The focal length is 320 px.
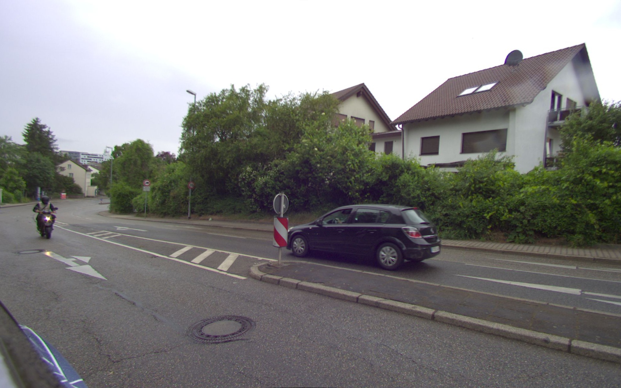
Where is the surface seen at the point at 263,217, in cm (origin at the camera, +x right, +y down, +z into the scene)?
(-281, 155, 2137)

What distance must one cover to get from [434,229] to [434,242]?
0.27m

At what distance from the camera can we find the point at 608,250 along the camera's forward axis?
31.8 feet

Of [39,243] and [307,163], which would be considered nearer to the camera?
[39,243]

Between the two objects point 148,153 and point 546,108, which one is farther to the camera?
point 148,153

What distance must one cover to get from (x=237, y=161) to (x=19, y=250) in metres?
14.0

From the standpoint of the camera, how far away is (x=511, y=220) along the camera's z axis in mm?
11712

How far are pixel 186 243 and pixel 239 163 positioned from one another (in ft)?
38.0

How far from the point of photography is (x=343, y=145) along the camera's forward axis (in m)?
16.7

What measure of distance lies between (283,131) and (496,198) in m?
12.8

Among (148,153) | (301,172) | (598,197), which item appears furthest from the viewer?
(148,153)

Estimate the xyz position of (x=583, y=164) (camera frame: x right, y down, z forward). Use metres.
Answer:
(9.10, -0.90, 10.56)

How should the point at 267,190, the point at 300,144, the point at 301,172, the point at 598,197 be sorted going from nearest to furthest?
the point at 598,197
the point at 300,144
the point at 301,172
the point at 267,190

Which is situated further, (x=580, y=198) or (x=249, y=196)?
(x=249, y=196)

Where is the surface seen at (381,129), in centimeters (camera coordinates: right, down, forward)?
(817, -664, 3473)

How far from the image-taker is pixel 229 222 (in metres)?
22.9

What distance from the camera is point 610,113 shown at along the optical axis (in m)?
12.6

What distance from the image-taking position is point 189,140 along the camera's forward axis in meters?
23.5

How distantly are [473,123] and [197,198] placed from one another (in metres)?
21.0

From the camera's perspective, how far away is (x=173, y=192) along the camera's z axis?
2868 cm

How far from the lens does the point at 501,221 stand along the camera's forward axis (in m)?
12.0

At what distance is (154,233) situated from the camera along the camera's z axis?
1550 cm

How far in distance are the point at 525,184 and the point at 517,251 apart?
389cm
